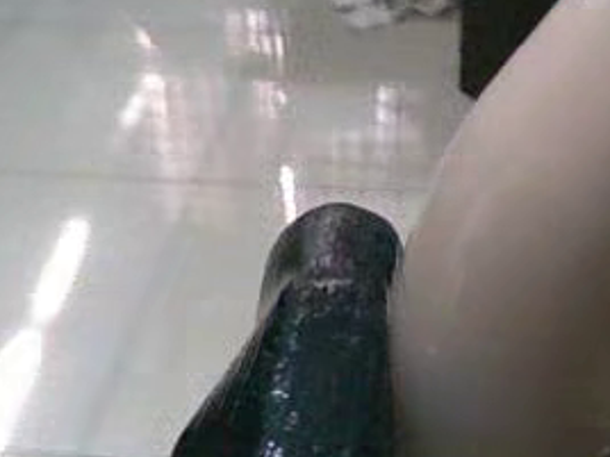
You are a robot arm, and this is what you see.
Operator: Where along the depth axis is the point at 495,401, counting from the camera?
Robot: Approx. 6.4 cm
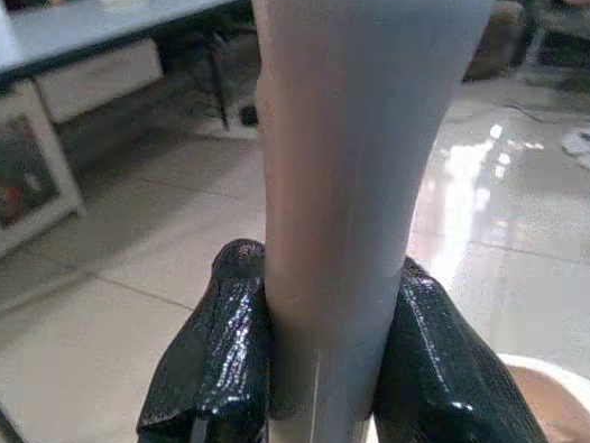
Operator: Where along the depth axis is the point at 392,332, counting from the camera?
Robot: Approx. 7.4 cm
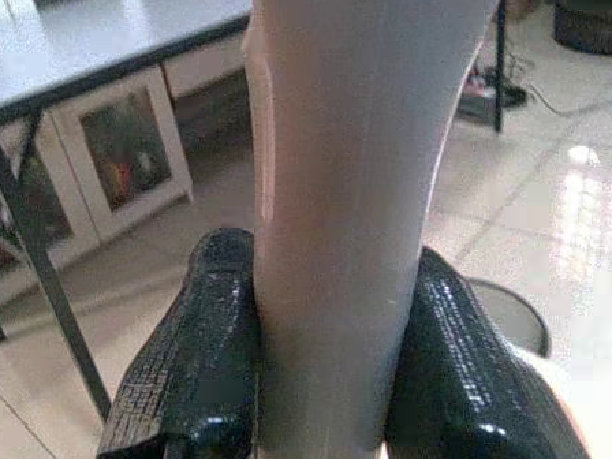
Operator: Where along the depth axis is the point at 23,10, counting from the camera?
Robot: Approx. 115.3 cm
